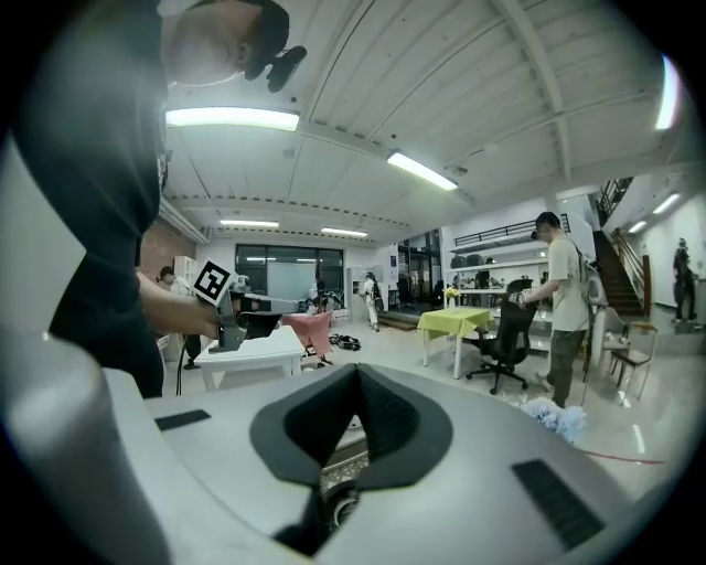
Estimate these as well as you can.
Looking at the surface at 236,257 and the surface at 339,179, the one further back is the surface at 236,257.
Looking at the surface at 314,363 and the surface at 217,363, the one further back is the surface at 314,363.
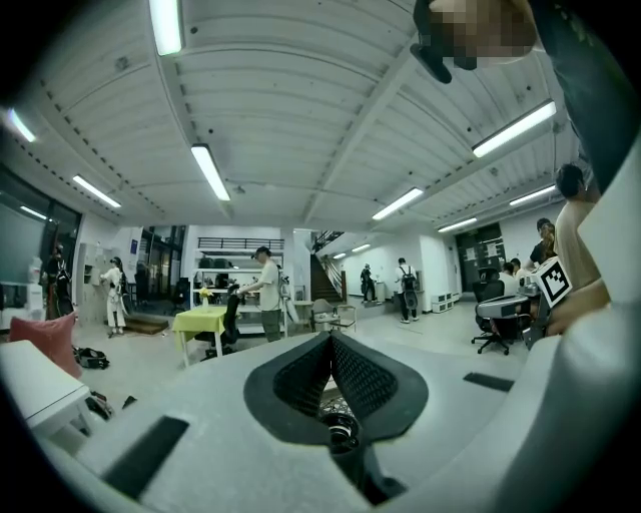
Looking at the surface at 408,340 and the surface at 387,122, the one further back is the surface at 408,340.
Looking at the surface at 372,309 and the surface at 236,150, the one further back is the surface at 372,309.
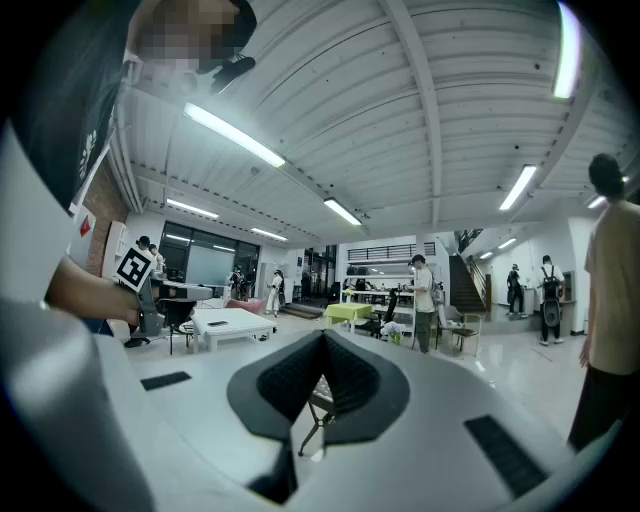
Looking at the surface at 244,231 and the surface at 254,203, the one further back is the surface at 244,231.
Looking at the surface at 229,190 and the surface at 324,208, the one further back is the surface at 324,208.
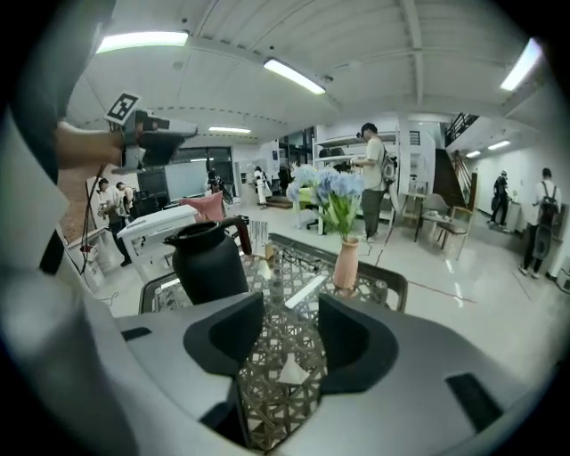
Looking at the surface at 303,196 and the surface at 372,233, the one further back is the surface at 303,196.
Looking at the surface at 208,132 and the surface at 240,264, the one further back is the surface at 208,132.
